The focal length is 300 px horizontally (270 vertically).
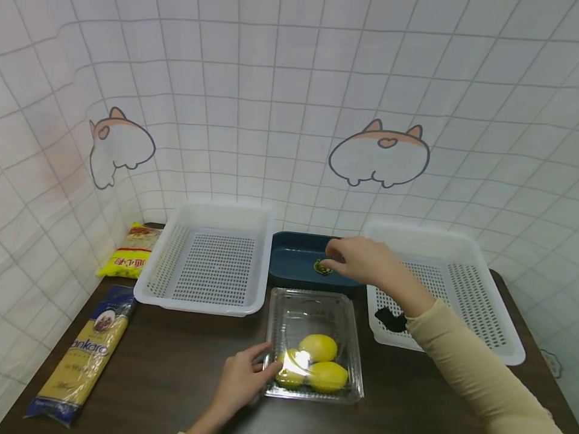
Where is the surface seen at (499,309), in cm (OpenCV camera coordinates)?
(42.2, 20.8, 65.6)

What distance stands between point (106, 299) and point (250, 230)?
405mm

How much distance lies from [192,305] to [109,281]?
285mm

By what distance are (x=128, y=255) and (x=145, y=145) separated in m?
0.308

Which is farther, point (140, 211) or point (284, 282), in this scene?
point (140, 211)

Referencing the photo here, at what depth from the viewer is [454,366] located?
1.307 feet

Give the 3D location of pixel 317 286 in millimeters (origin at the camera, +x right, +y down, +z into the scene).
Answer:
(64, 185, 728)

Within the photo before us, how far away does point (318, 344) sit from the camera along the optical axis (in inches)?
24.08

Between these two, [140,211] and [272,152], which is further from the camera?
[140,211]

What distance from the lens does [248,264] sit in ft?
2.611

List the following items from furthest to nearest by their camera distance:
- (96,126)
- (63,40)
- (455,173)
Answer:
(455,173)
(96,126)
(63,40)

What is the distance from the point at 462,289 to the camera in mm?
765

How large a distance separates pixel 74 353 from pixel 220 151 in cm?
56.5

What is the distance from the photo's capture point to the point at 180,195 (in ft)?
2.689

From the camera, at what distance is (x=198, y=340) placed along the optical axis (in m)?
0.624

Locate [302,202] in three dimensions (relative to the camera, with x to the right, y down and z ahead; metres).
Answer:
(0.032, -0.041, 0.802)

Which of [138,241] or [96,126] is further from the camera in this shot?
[138,241]

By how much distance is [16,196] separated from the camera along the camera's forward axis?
1.339ft

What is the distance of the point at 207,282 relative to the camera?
2.397 ft

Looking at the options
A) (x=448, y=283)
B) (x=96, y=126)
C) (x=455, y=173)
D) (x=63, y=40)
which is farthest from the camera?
(x=448, y=283)

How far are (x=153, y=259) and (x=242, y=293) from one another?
0.757 feet

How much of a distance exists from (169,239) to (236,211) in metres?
0.200

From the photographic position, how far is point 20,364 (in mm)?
491
